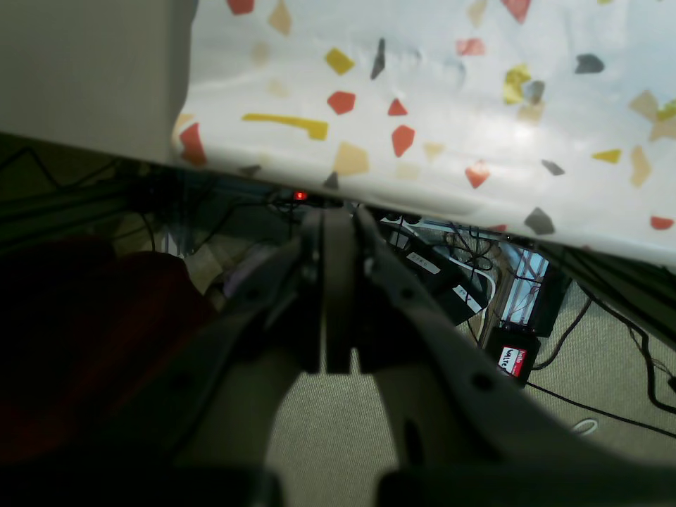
The distance between the camera and pixel (661, 291) comes out to 410 mm.
Pixel (251, 186) has a depth from the camera of 851 mm.
Of pixel (101, 86) and pixel (179, 202), the more remote from the camera is pixel (179, 202).
The estimated depth of pixel (348, 99) from the camera is 131 mm.
